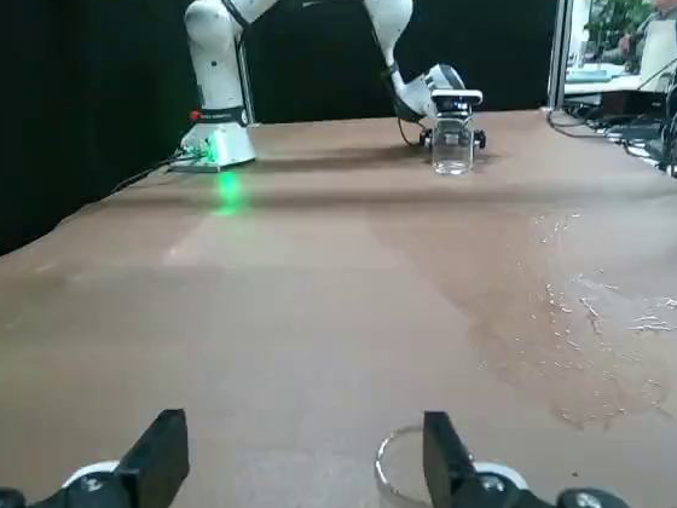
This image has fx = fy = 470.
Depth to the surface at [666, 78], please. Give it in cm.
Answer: 161.4
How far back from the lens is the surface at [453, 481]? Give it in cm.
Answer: 10.6
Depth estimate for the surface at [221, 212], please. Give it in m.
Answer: 0.911
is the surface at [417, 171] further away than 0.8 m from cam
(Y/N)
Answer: Y
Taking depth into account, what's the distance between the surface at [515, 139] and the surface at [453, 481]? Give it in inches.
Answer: 52.2
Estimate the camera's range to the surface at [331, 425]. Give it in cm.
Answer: 37.9
